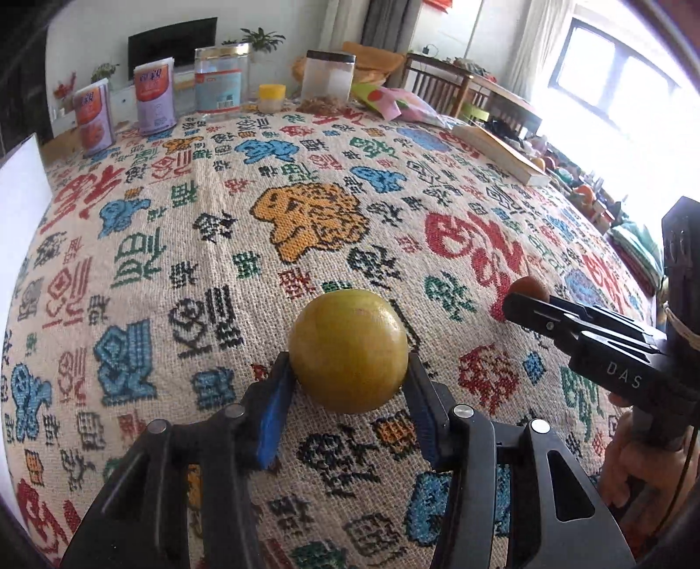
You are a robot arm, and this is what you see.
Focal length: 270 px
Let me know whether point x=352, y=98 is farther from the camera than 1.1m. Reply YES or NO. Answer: NO.
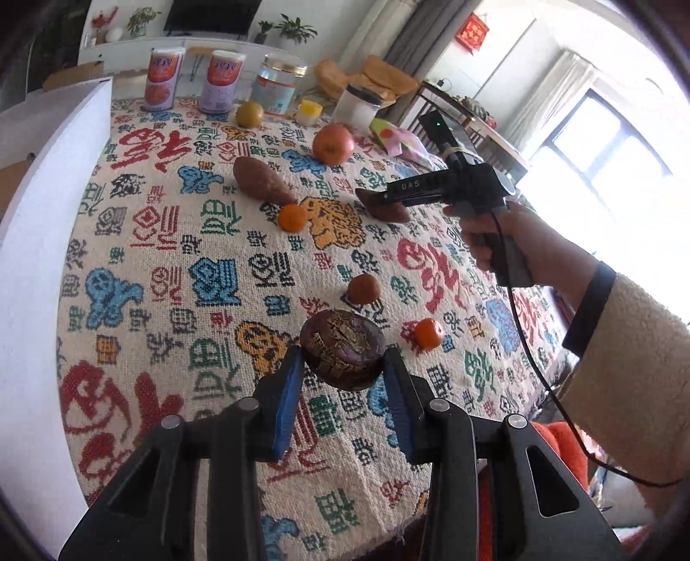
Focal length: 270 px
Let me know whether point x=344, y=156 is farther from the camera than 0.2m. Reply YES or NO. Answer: YES.
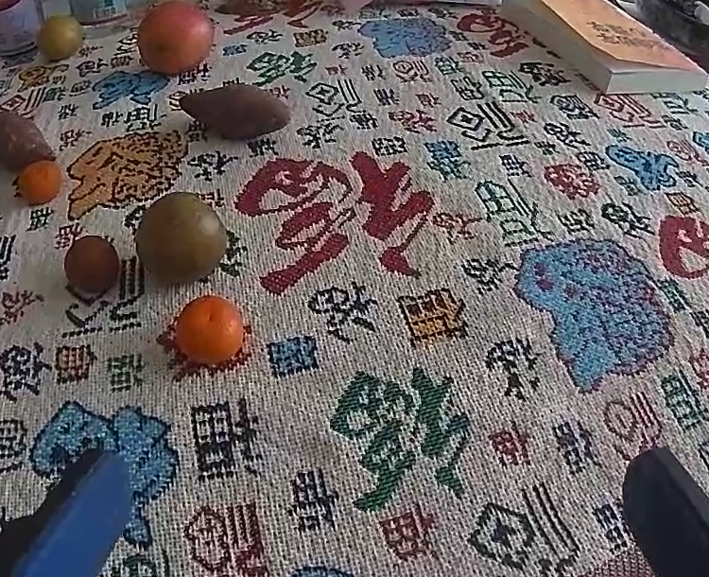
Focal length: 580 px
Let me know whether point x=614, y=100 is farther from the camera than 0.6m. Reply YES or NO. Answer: NO.
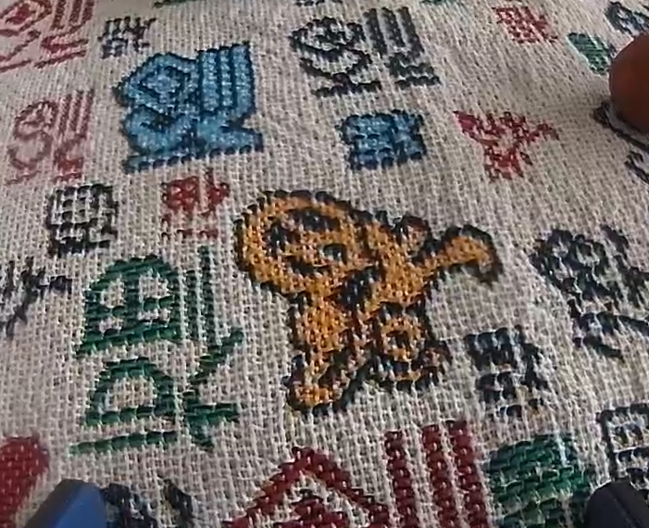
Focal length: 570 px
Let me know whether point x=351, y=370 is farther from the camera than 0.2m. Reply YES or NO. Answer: NO.
